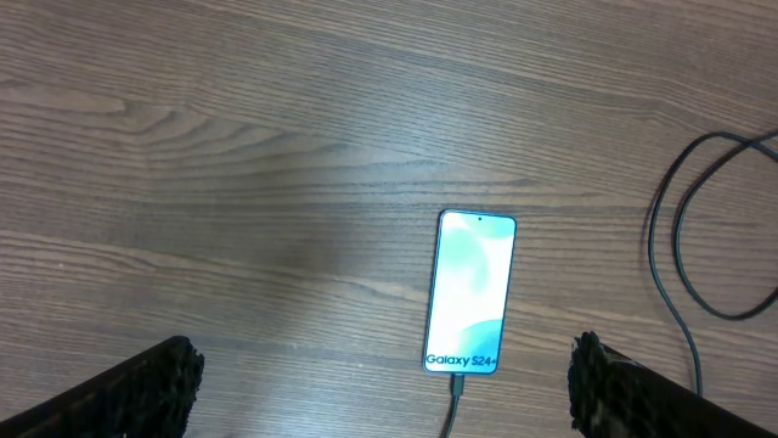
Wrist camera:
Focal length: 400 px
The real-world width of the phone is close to 3in.
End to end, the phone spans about 6in.
